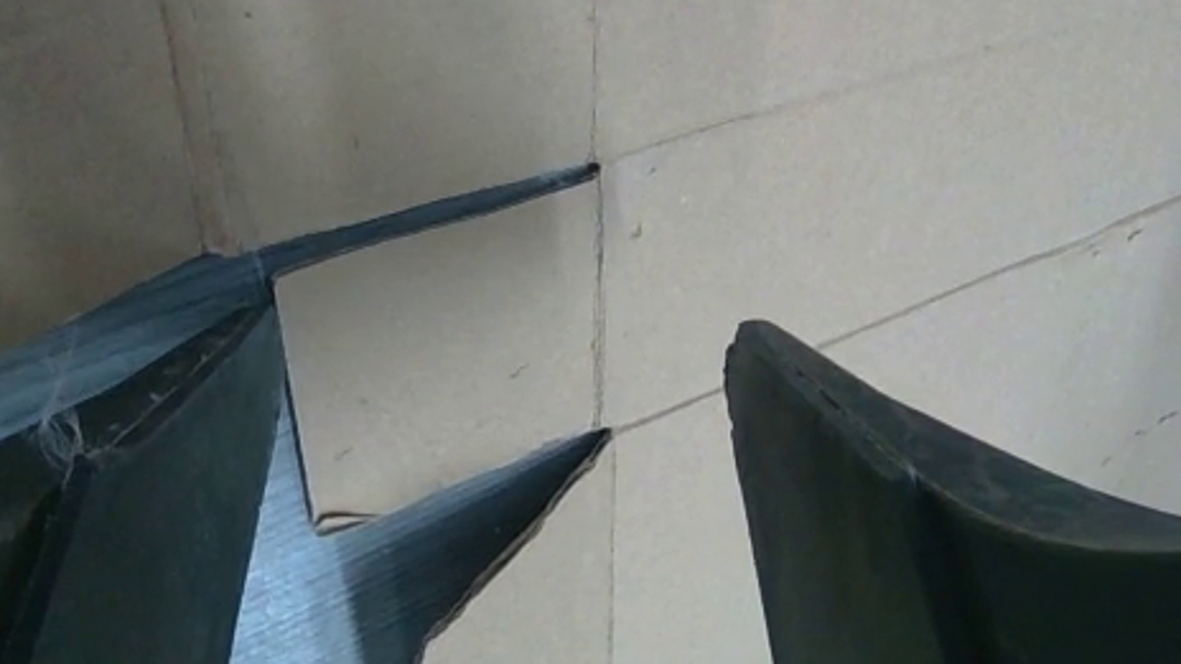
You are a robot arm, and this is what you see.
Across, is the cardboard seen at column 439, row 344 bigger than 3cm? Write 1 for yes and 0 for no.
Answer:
1
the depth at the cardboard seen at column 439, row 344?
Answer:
16.5cm
